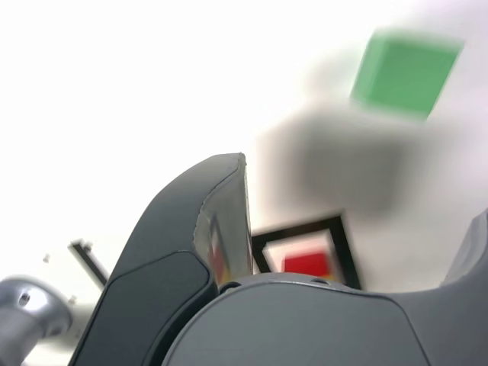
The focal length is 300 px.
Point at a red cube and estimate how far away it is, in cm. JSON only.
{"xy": [309, 264], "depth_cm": 28.9}
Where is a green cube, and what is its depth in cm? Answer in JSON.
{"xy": [405, 73], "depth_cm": 16.6}
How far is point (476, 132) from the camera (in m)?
0.212
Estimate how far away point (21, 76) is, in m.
0.243
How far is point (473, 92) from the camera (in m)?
0.201
